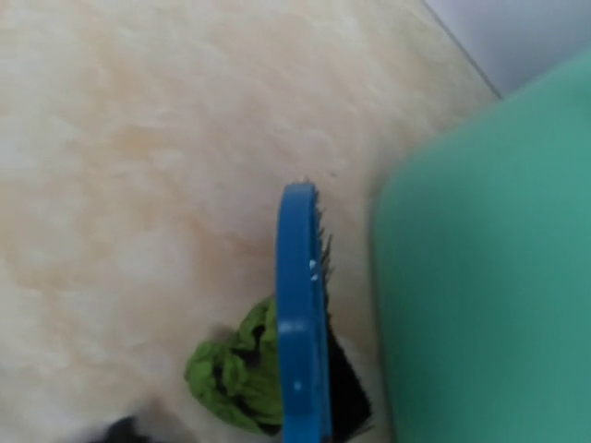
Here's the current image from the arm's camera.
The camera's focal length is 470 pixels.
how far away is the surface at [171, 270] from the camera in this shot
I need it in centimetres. It's about 15.4 centimetres away.
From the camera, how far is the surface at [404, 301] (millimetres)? Looks like 181 millimetres.
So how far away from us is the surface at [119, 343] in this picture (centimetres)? About 13.9 centimetres.
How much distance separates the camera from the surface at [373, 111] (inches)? About 9.0 inches from the camera.
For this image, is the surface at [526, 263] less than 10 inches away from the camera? Yes
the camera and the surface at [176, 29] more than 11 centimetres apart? Yes
